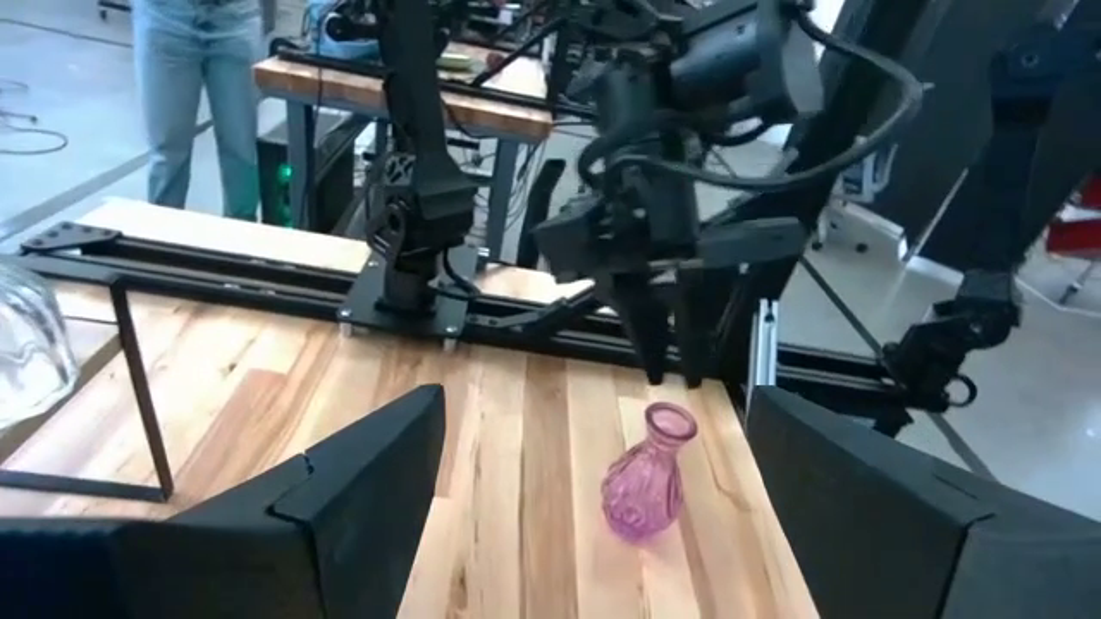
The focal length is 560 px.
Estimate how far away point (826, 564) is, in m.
0.082
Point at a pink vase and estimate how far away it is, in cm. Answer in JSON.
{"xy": [640, 489], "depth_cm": 40.9}
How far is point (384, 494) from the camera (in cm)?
7.7
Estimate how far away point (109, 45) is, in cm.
404.7
